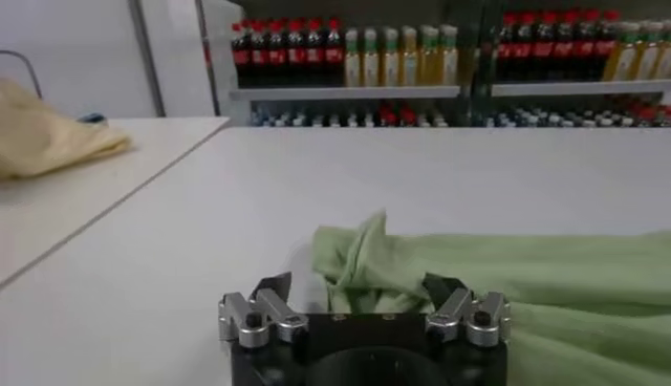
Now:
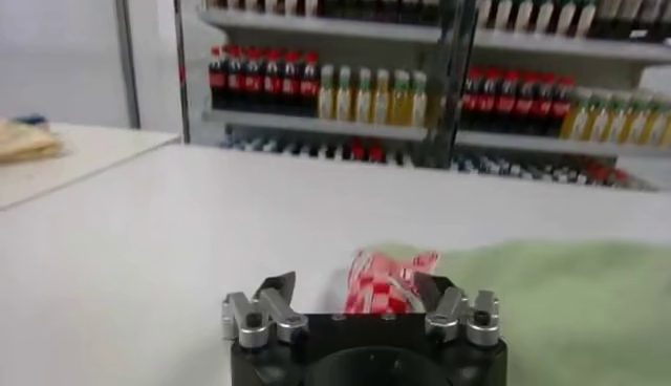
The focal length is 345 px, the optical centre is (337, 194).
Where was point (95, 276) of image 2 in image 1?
[222, 261]
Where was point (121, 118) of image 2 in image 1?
[146, 107]
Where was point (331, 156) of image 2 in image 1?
[362, 124]
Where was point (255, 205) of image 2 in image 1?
[335, 179]
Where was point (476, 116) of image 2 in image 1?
[511, 66]
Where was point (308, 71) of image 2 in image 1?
[332, 38]
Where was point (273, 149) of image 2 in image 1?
[303, 122]
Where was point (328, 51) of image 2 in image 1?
[351, 14]
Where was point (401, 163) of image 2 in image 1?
[433, 124]
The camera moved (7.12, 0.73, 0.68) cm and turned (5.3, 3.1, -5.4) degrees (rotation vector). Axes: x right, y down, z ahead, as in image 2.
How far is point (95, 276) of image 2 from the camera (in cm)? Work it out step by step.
Match in image 1: (222, 261)
Lens distortion: small
Corrected for the turn = (222, 261) rotated by (-5.3, -3.1, 5.4) degrees = (190, 284)
Disparity in x = 190 - 95 = 95 px
Pixels from centre = 190 - 337 = -147 px
Depth = (focal length * move right - pixels from centre * move ahead) / disparity = (345 * 7.12 - (-147) * 0.68) / 95 = (2456.4 - (-99.96)) / 95 = 2556.36 / 95 = 26.9 cm
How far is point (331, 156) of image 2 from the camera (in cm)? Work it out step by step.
Match in image 1: (362, 124)
Lens distortion: small
Corrected for the turn = (362, 124) rotated by (-5.3, -3.1, 5.4) degrees = (348, 159)
Disparity in x = 348 - 331 = 17 px
Pixels from centre = 348 - 337 = 11 px
Depth = (focal length * move right - pixels from centre * move ahead) / disparity = (345 * 7.12 - 11 * 0.68) / 17 = (2456.4 - 7.48) / 17 = 2448.92 / 17 = 144.1 cm
